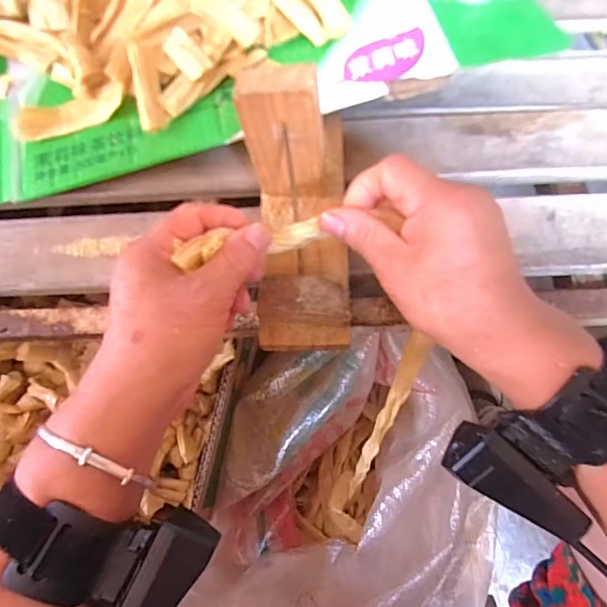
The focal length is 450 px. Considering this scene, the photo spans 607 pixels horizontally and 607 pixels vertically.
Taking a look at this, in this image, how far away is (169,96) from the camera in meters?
0.333

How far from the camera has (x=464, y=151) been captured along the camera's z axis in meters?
0.352

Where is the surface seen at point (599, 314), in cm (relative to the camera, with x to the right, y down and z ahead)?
(21.1, 0.8, 32.5)

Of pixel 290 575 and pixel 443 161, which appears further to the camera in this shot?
pixel 290 575

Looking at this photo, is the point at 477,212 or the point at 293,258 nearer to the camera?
the point at 477,212

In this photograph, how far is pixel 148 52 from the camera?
0.335 meters

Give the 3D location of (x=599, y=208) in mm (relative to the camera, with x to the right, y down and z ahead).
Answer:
(221, -71, 339)

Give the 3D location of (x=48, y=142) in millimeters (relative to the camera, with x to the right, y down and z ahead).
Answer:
(-198, -125, 351)

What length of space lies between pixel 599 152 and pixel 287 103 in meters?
0.262

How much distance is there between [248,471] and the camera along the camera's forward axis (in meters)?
0.441

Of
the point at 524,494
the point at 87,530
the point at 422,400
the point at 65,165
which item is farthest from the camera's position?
the point at 422,400

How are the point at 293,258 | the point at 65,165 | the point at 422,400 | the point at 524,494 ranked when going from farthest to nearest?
the point at 422,400
the point at 65,165
the point at 293,258
the point at 524,494

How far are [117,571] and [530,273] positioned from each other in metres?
0.312

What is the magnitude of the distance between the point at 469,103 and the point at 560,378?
25.1 centimetres

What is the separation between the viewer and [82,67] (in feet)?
1.127

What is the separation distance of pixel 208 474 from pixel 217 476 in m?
0.035

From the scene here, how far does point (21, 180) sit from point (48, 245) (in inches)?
2.08

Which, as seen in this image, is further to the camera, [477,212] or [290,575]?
[290,575]

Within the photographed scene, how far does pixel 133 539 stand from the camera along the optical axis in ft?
0.732

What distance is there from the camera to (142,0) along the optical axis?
1.134ft

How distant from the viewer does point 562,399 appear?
0.211m

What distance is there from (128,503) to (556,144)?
38.1 centimetres

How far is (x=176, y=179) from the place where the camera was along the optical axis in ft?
1.145
